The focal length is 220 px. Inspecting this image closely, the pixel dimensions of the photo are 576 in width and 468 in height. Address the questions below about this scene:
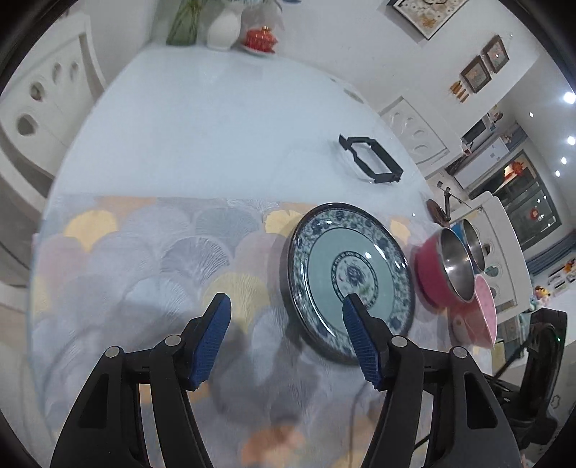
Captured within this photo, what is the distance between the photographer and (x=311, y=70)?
60.1cm

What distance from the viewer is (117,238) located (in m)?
0.14

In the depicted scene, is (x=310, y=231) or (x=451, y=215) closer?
(x=310, y=231)

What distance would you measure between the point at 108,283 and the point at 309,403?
18.6 cm

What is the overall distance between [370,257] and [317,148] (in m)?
0.20

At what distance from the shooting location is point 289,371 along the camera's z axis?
15.5 cm

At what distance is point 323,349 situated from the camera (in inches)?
6.94

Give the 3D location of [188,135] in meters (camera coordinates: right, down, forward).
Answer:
(-0.122, -0.131, 0.236)

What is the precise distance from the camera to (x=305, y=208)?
0.24 m

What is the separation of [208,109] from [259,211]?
20.1cm

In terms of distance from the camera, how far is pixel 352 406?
0.16 meters

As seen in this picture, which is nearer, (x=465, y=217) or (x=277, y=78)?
(x=277, y=78)

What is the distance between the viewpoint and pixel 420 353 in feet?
0.21

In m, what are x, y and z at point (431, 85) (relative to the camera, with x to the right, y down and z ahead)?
(0.742, -0.787, 0.724)

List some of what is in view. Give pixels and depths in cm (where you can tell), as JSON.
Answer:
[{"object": "patterned plate", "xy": [347, 277], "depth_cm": 22.2}, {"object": "white table", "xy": [216, 126], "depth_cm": 26.4}, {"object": "white vase", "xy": [223, 25]}]

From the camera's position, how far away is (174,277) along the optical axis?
0.15 metres

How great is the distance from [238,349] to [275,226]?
0.12 m

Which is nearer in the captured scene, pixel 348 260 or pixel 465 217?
pixel 348 260
